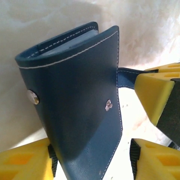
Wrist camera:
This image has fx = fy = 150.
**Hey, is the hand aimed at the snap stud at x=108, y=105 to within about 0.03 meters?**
Yes.

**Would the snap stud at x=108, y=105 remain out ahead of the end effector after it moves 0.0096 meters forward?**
Yes.

